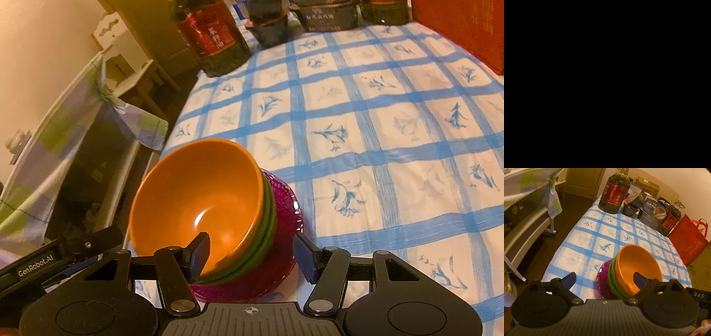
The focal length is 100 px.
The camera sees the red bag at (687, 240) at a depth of 565 millimetres.
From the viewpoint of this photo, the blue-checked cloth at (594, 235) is 445 millimetres away.
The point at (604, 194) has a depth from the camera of 585 millimetres.
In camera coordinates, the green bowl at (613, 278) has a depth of 213 millimetres.
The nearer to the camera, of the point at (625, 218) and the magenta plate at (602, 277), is the magenta plate at (602, 277).
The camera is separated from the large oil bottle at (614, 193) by 551 millimetres.
